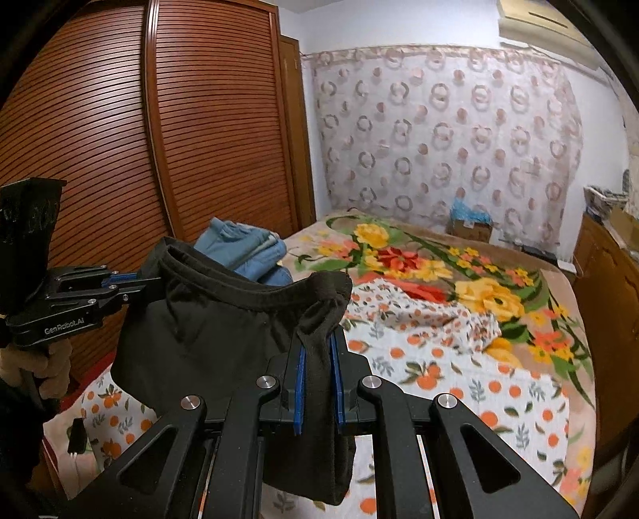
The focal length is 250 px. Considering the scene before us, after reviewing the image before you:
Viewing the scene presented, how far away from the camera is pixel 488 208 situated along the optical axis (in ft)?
4.979

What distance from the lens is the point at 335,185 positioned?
2.244 meters

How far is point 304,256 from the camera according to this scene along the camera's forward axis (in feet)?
3.509

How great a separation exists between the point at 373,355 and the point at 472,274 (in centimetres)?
83.8

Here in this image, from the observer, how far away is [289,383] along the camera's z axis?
80mm

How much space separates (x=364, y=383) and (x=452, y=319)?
70.7cm

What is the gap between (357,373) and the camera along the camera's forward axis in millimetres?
85

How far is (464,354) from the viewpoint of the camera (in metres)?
0.308

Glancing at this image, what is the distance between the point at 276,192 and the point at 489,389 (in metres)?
1.235

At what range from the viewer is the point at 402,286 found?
0.894 m

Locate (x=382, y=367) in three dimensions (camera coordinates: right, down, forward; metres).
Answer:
(0.088, 0.127, 0.318)

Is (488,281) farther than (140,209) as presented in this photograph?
Yes

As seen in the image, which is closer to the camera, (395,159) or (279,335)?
(279,335)

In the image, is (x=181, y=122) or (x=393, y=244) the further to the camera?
(x=393, y=244)

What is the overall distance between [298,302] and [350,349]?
23.0cm

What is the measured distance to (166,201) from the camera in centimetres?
76.5

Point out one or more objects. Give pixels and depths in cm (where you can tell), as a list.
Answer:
- pants [208,331]: 16.9 cm
- bed [459,359]: 30.3 cm
- wooden louvred wardrobe [120,140]

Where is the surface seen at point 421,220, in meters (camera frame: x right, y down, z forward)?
(0.852, -0.433, 1.908)
